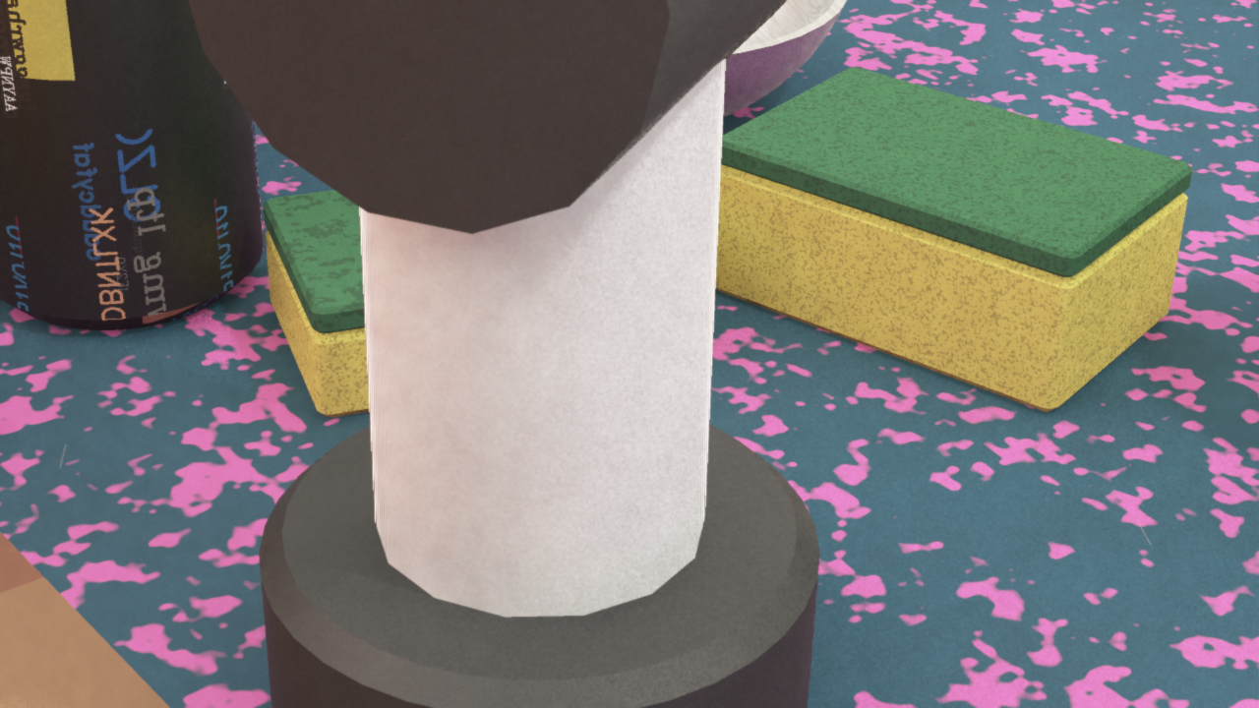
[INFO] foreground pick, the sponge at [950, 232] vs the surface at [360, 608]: surface at [360, 608]
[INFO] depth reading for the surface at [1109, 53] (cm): 62.3
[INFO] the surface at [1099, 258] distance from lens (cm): 43.5
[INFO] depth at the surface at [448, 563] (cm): 31.8
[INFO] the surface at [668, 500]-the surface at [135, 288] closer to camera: surface at [668, 500]
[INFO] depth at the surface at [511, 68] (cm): 25.9
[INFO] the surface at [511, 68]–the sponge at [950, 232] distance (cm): 19.6
